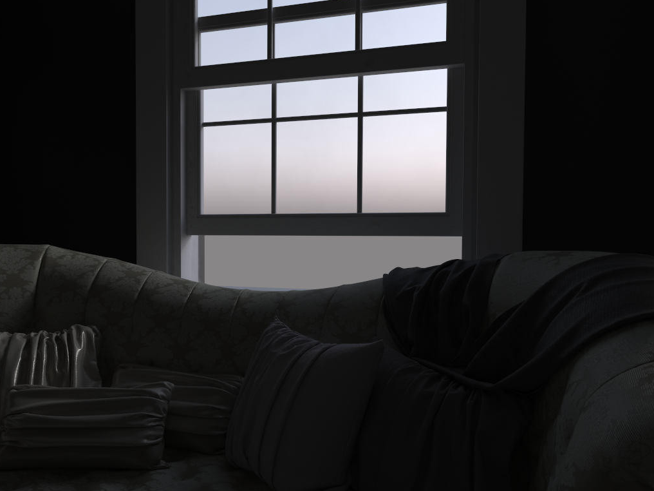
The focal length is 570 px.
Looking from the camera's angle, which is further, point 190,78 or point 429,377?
point 190,78

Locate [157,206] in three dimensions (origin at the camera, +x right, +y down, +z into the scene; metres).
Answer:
(-0.84, -0.19, 2.84)

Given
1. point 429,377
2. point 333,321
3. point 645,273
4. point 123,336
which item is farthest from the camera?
point 123,336

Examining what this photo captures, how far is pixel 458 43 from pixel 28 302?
2.04 meters

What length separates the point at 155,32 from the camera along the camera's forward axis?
2.83 metres

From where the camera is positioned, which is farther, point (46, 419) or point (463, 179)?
point (463, 179)

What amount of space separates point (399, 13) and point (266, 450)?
1.89 metres

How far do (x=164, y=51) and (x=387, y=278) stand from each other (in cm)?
166

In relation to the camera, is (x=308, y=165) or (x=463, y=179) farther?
(x=308, y=165)

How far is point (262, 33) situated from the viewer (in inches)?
107

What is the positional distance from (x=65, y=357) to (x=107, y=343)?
19 cm

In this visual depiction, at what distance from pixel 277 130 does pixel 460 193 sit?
0.92 meters

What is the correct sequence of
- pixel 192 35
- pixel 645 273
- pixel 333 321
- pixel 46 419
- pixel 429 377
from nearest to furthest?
pixel 645 273, pixel 429 377, pixel 46 419, pixel 333 321, pixel 192 35

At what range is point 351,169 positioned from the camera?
263 centimetres

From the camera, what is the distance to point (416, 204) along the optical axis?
2.54 meters

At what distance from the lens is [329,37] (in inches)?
103

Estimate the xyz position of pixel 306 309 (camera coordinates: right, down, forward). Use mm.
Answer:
(-74, 234, 2076)

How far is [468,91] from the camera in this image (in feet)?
7.84

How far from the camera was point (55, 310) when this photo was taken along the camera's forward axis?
2.26 m

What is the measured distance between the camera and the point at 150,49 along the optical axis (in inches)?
112

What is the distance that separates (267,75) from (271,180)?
485 millimetres

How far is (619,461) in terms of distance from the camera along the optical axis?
820 millimetres

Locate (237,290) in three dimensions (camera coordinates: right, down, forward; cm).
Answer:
(-36, 18, 229)
